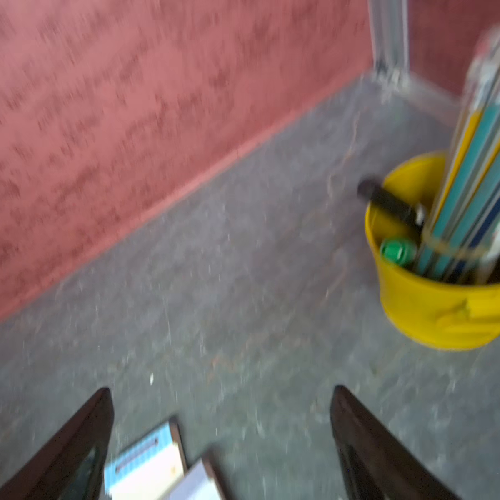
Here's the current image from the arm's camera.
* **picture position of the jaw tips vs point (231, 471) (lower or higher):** higher
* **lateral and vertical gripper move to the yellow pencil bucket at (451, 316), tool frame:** right by 14.6 cm and down by 2.8 cm
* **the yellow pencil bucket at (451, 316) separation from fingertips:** 16.7 cm
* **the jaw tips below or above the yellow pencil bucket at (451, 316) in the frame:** below
